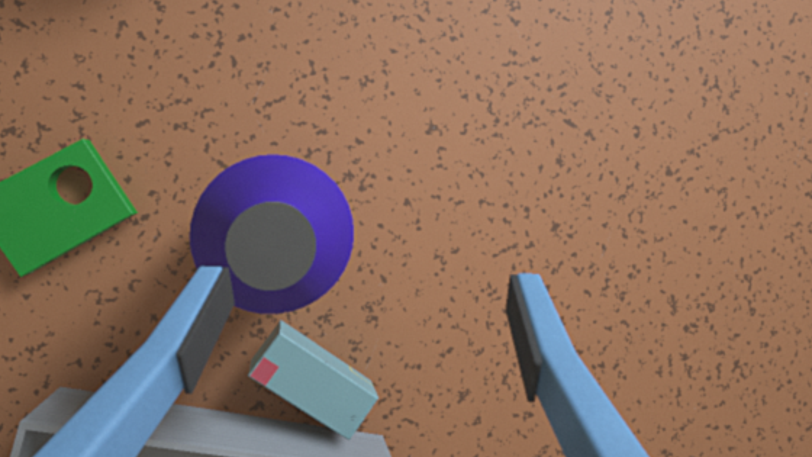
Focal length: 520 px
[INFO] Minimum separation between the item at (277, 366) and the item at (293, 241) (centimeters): 3.0cm
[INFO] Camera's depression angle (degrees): 76 deg
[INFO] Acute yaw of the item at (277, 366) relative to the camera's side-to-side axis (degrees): 37 deg
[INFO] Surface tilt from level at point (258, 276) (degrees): 0 deg
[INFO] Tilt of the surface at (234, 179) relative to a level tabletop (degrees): 57 deg
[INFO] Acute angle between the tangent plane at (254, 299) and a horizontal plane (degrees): 56 deg
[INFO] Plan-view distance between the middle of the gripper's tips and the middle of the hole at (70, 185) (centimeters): 14.8cm
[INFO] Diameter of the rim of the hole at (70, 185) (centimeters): 2.3cm
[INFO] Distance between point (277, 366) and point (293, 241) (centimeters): 15.7cm
